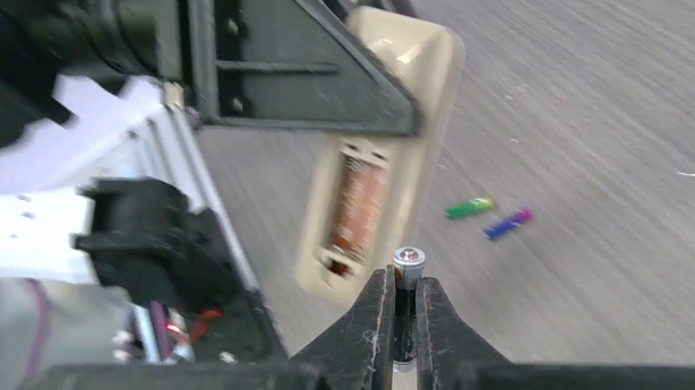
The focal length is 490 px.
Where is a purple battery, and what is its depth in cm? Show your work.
Location: (507, 223)
Endpoints: (486, 236), (530, 211)
Size in pixels = sqrt((530 - 486)**2 + (236 - 211)**2) = 51 px
Physical size ~ 4.4 cm
Depth = focal length * physical size / size in pixels = 490 * 4.4 / 51 = 42.3 cm
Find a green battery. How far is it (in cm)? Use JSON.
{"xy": [468, 207], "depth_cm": 44.7}
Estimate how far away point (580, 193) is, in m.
0.429
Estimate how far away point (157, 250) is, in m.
0.372
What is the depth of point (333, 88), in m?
0.191
